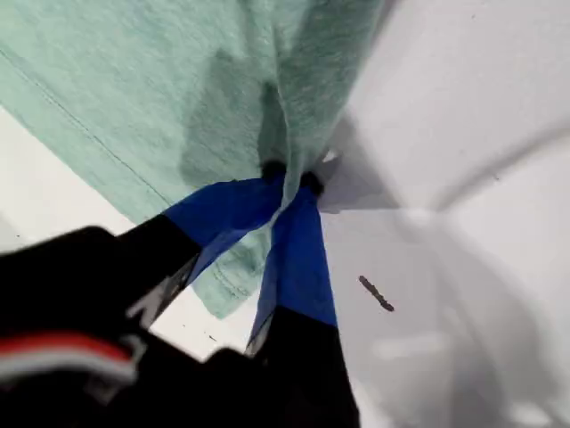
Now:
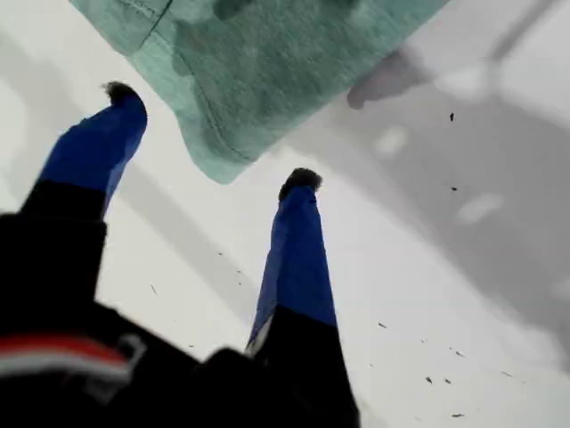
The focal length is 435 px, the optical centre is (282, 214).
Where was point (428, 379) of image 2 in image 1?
hidden
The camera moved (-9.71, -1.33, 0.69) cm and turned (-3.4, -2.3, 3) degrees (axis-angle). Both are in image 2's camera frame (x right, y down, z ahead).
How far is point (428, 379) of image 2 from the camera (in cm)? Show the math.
Match in image 1: hidden, so can't triangulate
Depth by eye: about 22.8 cm
